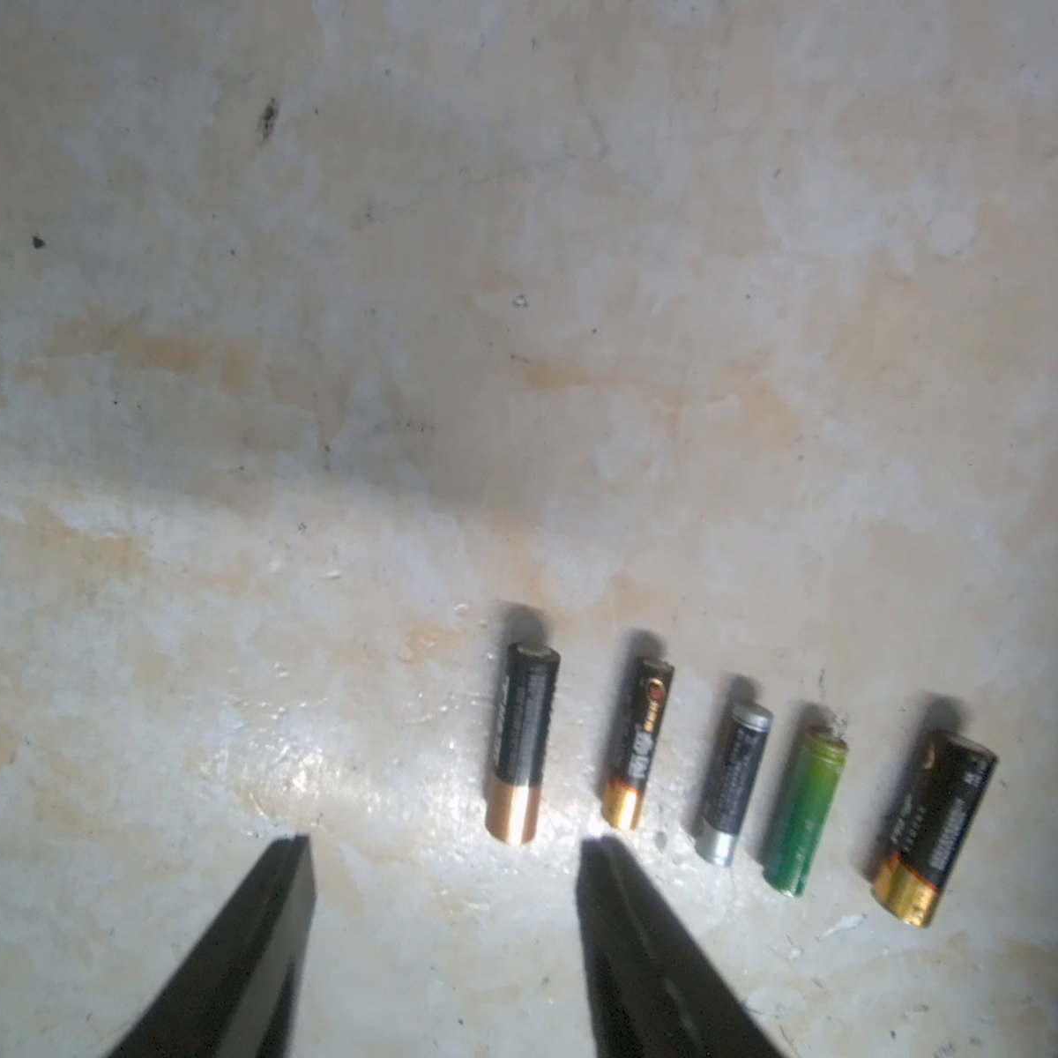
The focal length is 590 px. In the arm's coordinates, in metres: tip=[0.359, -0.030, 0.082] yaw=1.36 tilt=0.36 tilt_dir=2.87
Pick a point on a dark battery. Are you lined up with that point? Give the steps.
Dark battery: at (953, 773)
Where the gripper would land: (455, 697)
Offset right in the picture ≈ 0.130 m
Offset up in the picture ≈ -0.017 m
Picture right, in the arm's axes = (cos(yaw), sin(yaw)) = (cos(1.36), sin(1.36)) = (0.209, 0.978)
Picture up, in the arm's axes = (-sin(yaw), cos(yaw)) = (-0.978, 0.209)
Move = offset right × picture right + offset up × picture up = 0.130 × (0.209, 0.978) + (-0.017) × (-0.978, 0.209) = (0.044, 0.124) m
Goal = tip + move = (0.359, -0.030) + (0.044, 0.124) = (0.403, 0.094) m
Distance to move = √(0.044² + 0.124²) = 0.132 m
Lined up (within 0.02 m)? 0.132 ≥ 0.02, so no
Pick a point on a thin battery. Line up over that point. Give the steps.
Thin battery: at (748, 721)
Where the gripper would land: (455, 697)
Offset right in the picture ≈ 0.077 m
Offset up in the picture ≈ -0.004 m
Picture right, in the arm's axes = (cos(yaw), sin(yaw)) = (cos(1.36), sin(1.36)) = (0.209, 0.978)
Picture up, in the arm's axes = (-sin(yaw), cos(yaw)) = (-0.978, 0.209)
Move = offset right × picture right + offset up × picture up = 0.077 × (0.209, 0.978) + (-0.004) × (-0.978, 0.209) = (0.020, 0.074) m
Goal = tip + move = (0.359, -0.030) + (0.020, 0.074) = (0.379, 0.044) m
Distance to move = √(0.020² + 0.074²) = 0.077 m
Lined up before the move (within 0.02 m)? 0.077 ≥ 0.02, so no
